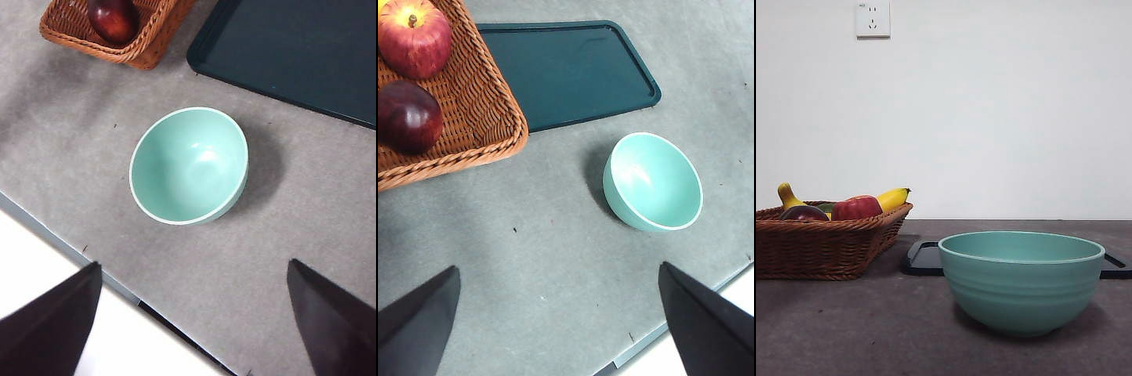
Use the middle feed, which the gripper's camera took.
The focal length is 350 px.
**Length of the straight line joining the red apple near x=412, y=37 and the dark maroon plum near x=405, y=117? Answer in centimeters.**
8.4 cm.

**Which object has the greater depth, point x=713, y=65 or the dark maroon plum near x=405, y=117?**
Point x=713, y=65.

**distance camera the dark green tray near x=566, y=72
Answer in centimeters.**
48.8 cm.

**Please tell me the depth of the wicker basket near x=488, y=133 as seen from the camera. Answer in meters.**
0.366 m.

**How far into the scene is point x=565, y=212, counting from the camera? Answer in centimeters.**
39.4 cm.

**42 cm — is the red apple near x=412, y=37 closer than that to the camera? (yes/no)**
Yes.

